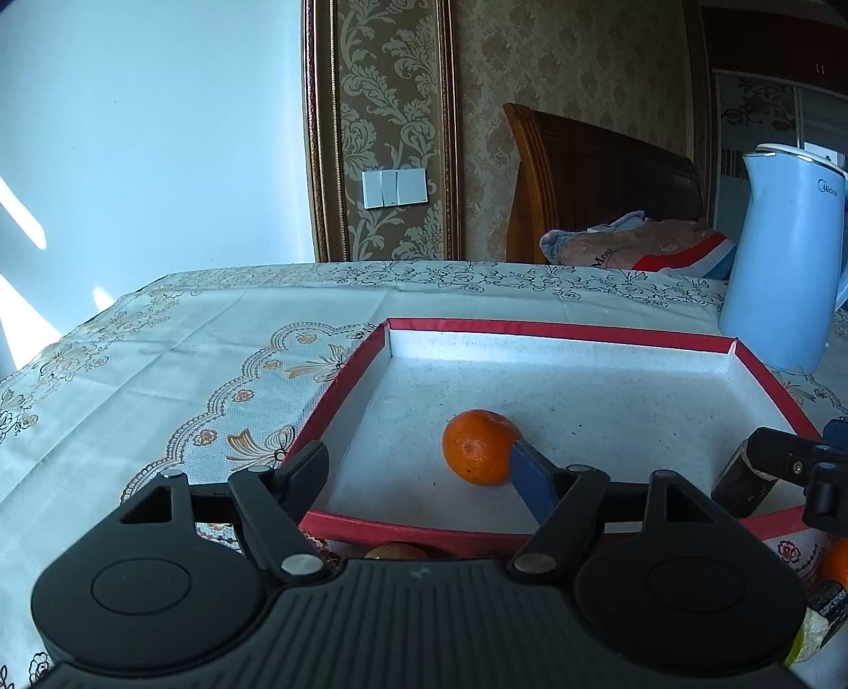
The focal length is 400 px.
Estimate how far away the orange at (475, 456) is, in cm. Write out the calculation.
Actual size ~ 3.8 cm
Edges: (467, 481), (490, 412)
Apparent size = sqrt((490 - 467)**2 + (481 - 412)**2) = 73 px
Depth = focal length * actual size / apparent size = 400 * 3.8 / 73 = 20.8 cm
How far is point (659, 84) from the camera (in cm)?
153.3
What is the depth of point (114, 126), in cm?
54.7
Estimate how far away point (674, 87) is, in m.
1.648
